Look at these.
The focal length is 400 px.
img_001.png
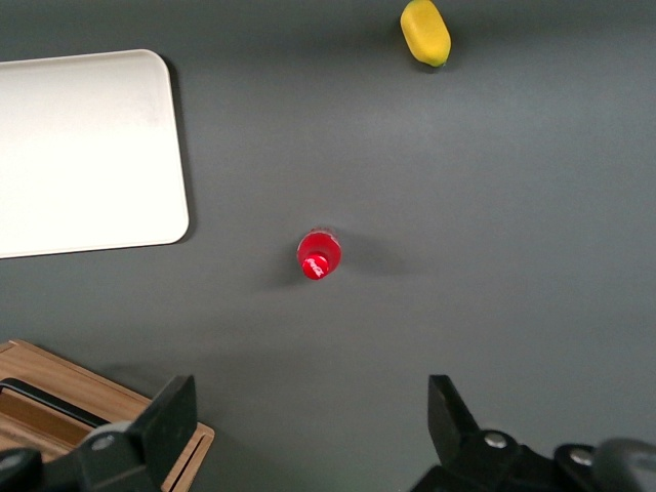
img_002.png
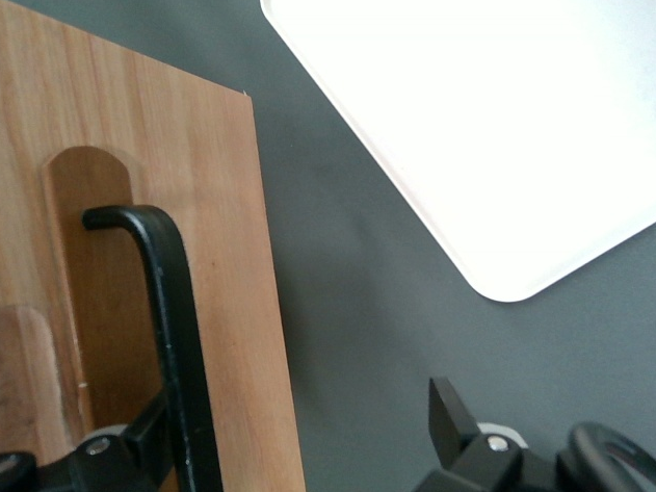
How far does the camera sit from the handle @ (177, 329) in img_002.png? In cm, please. 11.8
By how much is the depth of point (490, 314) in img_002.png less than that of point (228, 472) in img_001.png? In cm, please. 29.5
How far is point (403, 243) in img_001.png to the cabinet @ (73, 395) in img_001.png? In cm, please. 51.3
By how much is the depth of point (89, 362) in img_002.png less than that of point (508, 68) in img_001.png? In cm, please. 42.6
